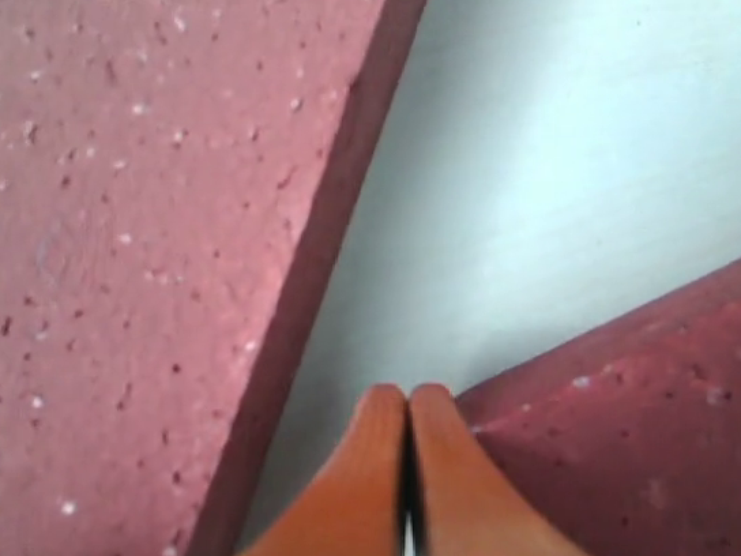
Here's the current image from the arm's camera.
(1) Is the brick seen at x=173, y=120 positioned to the left or right of the gripper in this frame?
Solution: Left, judging by the image.
(2) Gripper-frame vertical error to the brick seen at x=173, y=120 (cm)? No need to be exact.
Solution: Roughly 6cm up.
